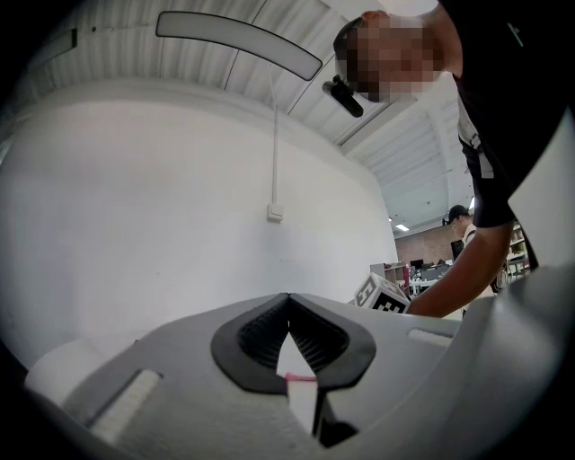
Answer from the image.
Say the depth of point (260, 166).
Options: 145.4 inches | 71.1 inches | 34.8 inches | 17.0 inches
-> 34.8 inches
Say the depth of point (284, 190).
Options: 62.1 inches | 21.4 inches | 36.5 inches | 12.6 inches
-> 36.5 inches
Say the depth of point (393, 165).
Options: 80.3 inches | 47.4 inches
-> 80.3 inches
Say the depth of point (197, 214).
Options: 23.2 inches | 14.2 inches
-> 23.2 inches
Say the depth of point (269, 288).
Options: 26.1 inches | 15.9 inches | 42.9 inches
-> 26.1 inches
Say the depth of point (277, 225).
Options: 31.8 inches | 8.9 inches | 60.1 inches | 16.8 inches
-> 31.8 inches
